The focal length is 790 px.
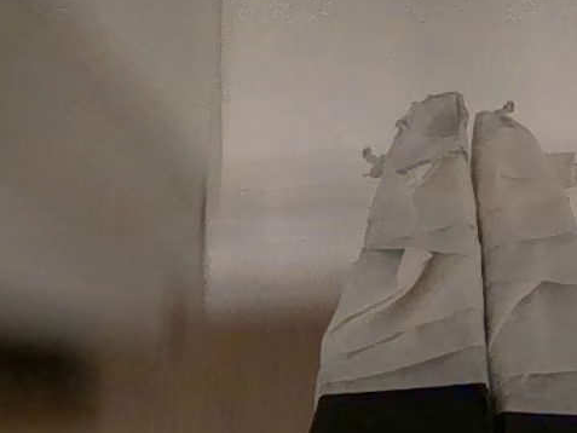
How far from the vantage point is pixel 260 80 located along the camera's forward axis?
0.783 metres

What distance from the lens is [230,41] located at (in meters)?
0.792

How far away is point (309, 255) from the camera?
75.0cm

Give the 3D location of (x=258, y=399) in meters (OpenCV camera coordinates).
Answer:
(-0.026, 0.176, 0.788)

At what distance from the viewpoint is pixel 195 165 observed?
0.680 m

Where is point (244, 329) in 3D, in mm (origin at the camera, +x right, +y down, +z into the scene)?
(-40, 111, 804)

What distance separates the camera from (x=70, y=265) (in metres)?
0.572

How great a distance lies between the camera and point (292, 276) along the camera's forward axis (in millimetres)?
751

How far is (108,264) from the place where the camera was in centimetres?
61.9

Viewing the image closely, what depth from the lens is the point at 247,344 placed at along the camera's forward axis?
0.801 m

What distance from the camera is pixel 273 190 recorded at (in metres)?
0.762
